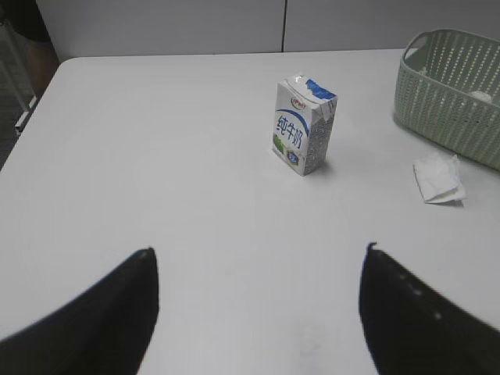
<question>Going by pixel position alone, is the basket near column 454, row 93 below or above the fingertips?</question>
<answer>above</answer>
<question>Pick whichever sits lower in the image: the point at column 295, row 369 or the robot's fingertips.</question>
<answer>the point at column 295, row 369</answer>
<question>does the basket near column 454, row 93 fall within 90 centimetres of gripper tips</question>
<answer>yep</answer>
